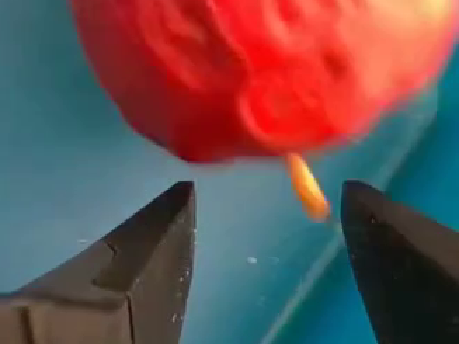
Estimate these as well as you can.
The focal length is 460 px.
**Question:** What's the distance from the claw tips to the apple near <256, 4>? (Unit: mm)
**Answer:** Approx. 55 millimeters

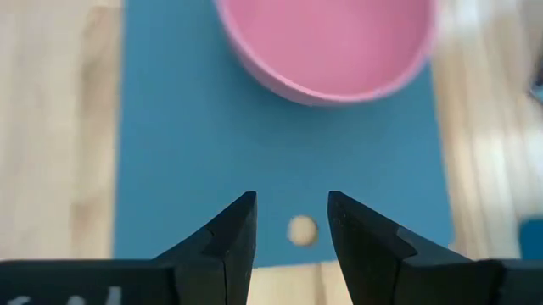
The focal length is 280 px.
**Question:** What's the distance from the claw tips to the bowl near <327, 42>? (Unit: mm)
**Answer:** Approx. 174 millimeters

